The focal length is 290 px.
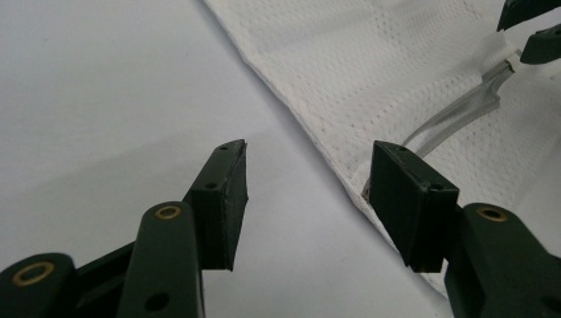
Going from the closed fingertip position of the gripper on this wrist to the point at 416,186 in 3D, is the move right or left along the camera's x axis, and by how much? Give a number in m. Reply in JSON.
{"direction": "right", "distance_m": 0.026}

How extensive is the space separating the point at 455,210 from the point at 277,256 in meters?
0.091

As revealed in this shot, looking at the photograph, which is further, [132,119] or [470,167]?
[470,167]

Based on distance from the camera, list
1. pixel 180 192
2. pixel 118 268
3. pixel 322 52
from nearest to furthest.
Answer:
pixel 118 268 → pixel 180 192 → pixel 322 52

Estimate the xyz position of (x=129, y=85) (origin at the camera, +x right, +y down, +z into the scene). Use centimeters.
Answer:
(-8.0, -3.9, 15.1)

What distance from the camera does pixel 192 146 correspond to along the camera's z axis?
0.491 ft

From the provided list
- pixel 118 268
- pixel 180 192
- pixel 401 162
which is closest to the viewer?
pixel 118 268

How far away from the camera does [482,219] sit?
0.066 metres

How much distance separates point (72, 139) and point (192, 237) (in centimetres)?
10.8

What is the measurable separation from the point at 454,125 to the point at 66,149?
0.251 meters

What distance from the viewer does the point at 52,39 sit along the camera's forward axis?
14.6 centimetres

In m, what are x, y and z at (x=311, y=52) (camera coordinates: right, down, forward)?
(0.022, -0.075, 0.200)

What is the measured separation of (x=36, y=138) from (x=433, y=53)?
28.2cm

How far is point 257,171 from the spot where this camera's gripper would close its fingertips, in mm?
50

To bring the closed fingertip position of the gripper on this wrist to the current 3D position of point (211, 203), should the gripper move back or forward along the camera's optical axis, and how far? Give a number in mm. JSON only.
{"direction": "back", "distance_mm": 36}

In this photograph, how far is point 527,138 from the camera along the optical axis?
0.814 ft

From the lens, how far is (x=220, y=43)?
17.9 centimetres

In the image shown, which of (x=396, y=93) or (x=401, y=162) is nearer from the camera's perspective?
(x=401, y=162)

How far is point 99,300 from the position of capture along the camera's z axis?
60 millimetres

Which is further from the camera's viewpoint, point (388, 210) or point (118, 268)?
point (388, 210)

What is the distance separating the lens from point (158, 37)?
0.166 metres

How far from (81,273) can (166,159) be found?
0.087 metres

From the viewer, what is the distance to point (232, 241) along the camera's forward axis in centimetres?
8.3

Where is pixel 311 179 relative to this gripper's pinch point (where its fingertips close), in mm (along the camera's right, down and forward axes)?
(8, 10, 54)

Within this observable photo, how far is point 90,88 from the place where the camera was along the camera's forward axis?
0.144m

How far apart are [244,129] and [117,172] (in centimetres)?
6.7

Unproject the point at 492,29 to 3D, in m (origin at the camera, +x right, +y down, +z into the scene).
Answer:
(0.219, -0.134, 0.294)
